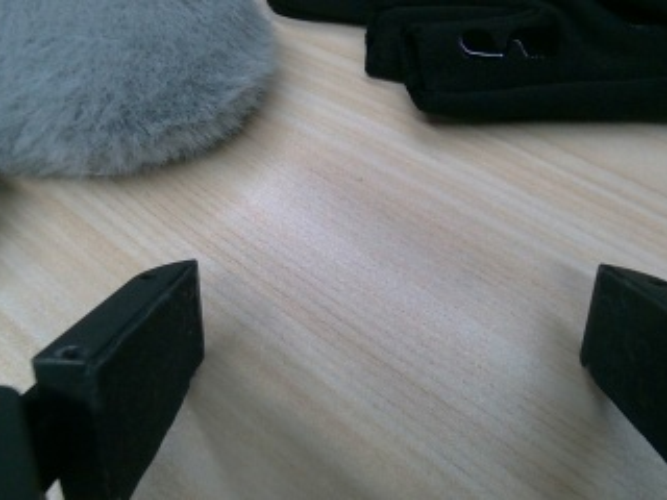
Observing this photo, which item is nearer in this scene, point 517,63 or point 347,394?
point 347,394

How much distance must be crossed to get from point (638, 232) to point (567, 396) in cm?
4.9

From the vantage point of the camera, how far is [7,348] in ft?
0.344

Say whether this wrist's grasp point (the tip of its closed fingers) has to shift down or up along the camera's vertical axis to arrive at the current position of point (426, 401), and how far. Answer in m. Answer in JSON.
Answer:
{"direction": "down", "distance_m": 0.026}

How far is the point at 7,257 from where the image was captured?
0.382ft

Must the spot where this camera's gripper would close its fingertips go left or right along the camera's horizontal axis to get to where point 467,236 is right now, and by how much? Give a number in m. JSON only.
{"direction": "right", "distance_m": 0.022}

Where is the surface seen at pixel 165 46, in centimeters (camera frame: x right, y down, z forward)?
(-4.2, -5.2, 11.6)

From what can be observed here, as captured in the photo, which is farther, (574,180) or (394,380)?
(574,180)

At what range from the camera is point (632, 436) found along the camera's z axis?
9.1 cm

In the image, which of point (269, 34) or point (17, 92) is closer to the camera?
point (17, 92)

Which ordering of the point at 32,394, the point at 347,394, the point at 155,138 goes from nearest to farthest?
the point at 32,394 → the point at 347,394 → the point at 155,138

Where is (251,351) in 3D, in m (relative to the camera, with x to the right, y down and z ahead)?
(-0.018, 0.023, 0.103)

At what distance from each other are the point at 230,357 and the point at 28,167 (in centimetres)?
7.7

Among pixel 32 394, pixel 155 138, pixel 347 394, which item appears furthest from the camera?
pixel 155 138

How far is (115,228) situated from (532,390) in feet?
0.356

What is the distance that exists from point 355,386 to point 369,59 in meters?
0.100

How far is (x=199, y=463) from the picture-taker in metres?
0.092

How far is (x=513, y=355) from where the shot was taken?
0.100 meters

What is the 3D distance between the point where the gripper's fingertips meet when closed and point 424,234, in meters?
0.015

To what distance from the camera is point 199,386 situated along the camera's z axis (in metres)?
0.099

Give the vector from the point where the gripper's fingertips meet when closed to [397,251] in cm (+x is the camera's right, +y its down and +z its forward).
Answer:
(0.4, -0.6, 0.1)

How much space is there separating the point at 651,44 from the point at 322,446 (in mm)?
137

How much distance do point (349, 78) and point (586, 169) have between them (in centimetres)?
7.5

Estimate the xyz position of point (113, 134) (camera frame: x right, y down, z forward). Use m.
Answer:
(-0.055, -0.029, 0.114)

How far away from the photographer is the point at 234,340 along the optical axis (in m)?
0.104

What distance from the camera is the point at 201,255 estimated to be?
0.377 feet

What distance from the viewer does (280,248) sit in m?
0.115
